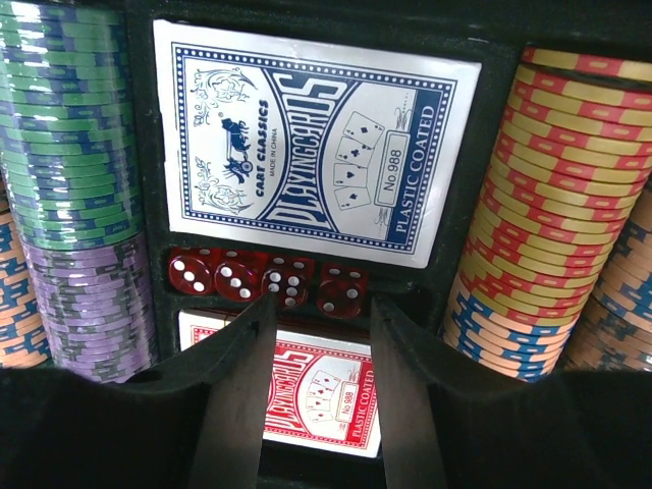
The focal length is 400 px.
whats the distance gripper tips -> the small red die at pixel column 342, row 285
~12 mm.
